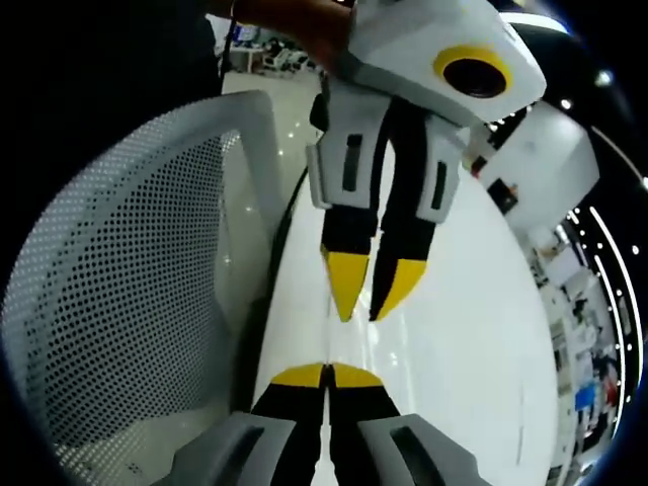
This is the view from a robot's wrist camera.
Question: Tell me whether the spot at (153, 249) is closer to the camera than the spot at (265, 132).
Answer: Yes.

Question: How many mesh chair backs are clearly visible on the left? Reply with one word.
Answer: One

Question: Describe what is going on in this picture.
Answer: A wide-angle view looks over a glossy white table, with gripper fingers at the bottom edge and another similar gripper reaching in from above. A light-coloured mesh chair is to the left of the table. The background is a cluttered room with bright strip lights.

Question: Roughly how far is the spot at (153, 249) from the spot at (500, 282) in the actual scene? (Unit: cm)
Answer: 70.7

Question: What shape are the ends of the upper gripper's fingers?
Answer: Tapered to a point

